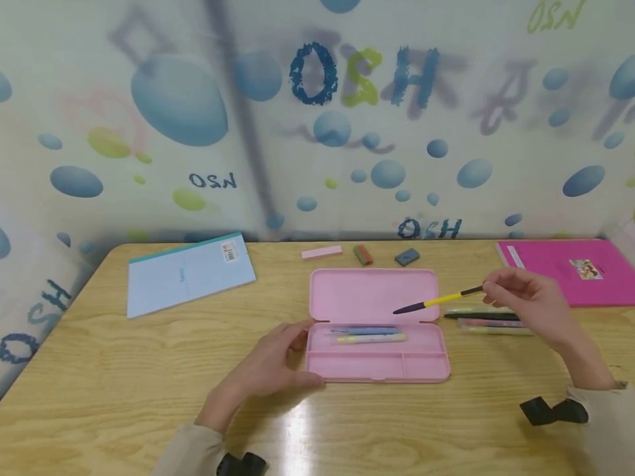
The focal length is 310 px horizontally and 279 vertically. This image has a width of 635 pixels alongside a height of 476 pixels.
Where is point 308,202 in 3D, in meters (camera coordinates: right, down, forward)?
(-0.017, -0.074, 0.595)

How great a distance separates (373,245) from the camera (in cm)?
63.1

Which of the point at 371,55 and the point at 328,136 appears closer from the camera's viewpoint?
the point at 371,55

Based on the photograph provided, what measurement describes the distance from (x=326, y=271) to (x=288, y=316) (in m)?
0.10

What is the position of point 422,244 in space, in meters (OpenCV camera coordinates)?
(0.214, 0.016, 0.621)

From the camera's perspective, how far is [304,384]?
403 mm

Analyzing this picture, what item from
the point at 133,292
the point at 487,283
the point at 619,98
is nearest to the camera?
the point at 487,283

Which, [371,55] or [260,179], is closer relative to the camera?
[371,55]

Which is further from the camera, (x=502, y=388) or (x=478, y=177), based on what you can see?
(x=478, y=177)

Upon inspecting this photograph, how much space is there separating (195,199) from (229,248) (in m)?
0.12

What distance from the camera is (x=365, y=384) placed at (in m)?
0.42

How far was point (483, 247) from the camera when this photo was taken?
1.946 feet

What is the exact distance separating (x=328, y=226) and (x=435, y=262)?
0.22 m

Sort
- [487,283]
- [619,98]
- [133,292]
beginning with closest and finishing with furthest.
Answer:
[487,283] < [619,98] < [133,292]

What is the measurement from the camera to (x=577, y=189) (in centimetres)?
51.3

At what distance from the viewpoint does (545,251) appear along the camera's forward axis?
55.2 centimetres

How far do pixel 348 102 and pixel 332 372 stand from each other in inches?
16.98

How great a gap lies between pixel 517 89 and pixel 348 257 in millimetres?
399

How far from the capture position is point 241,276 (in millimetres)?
577

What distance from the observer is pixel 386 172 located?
0.54 meters

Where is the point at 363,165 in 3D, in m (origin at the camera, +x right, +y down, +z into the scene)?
(0.078, -0.138, 0.532)

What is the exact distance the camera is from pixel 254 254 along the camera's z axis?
0.61m

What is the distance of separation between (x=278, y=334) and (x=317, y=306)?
0.09 metres
